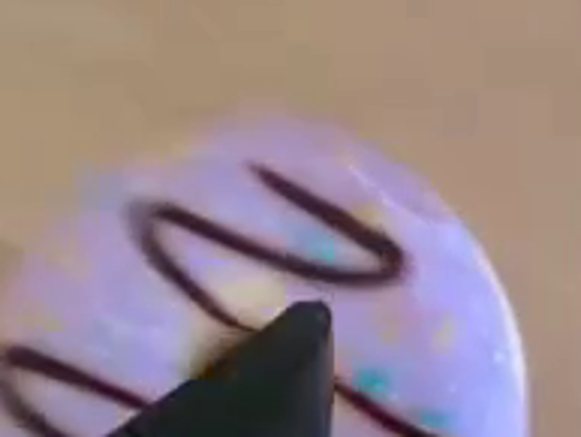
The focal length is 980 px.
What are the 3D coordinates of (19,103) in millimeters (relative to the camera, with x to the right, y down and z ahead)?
(-49, -21, 188)

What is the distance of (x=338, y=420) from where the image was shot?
0.166 metres

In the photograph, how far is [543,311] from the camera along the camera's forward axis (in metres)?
0.166

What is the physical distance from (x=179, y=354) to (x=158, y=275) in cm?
1.4

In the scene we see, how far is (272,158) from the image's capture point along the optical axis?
17.7 centimetres

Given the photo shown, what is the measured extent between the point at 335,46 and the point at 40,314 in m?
0.071

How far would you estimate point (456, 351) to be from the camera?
165 millimetres

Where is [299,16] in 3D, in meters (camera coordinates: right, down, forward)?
(0.002, -0.037, 0.182)

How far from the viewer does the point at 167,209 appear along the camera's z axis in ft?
0.589

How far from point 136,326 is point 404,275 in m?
0.048

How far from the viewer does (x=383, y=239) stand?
171 mm

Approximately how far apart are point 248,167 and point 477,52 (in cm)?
4.7

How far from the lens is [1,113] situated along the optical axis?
0.616ft

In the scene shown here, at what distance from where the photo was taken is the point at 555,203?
0.555 feet

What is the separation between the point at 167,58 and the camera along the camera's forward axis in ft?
0.606

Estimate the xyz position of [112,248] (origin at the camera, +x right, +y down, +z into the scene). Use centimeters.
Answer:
(-3.1, 0.5, 17.9)
